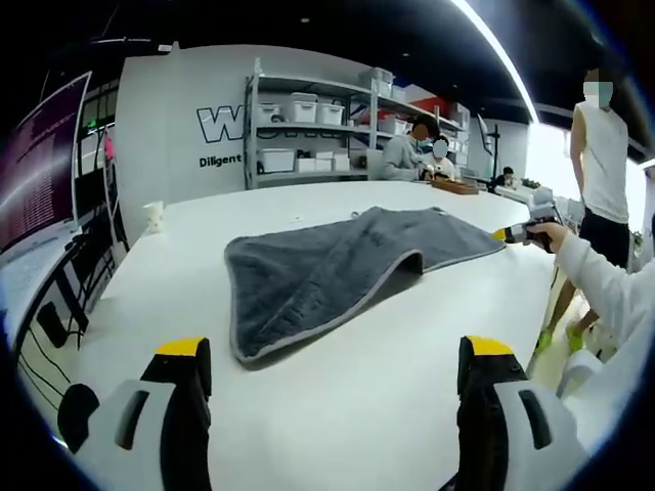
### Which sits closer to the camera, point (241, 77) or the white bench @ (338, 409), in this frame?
the white bench @ (338, 409)

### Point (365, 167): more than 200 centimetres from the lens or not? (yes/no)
yes

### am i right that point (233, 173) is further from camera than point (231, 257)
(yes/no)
yes

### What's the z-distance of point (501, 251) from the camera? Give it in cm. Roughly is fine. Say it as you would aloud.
forty-two centimetres

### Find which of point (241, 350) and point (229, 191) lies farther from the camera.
point (229, 191)

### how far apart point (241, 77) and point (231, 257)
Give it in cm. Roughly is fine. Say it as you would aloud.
two hundred eighty centimetres

